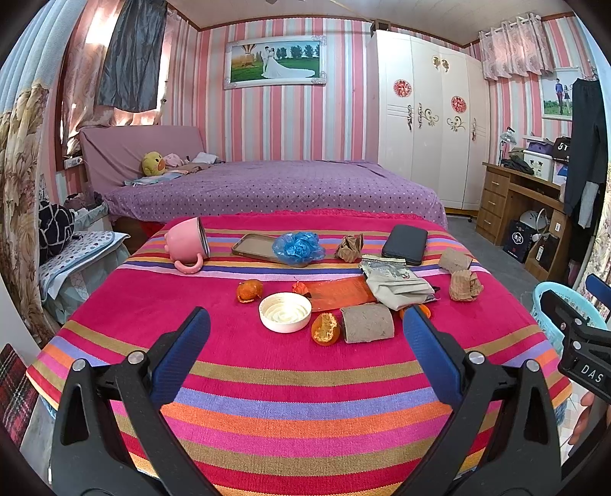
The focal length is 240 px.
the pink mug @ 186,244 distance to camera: 36.0 cm
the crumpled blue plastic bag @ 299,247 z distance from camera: 36.2 cm
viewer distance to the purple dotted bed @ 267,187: 115.2 cm
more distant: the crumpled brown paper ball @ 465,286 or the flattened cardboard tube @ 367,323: the crumpled brown paper ball
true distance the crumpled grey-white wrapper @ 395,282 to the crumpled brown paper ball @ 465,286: 11.2 cm
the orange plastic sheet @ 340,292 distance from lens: 31.9 cm
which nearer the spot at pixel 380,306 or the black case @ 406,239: the spot at pixel 380,306
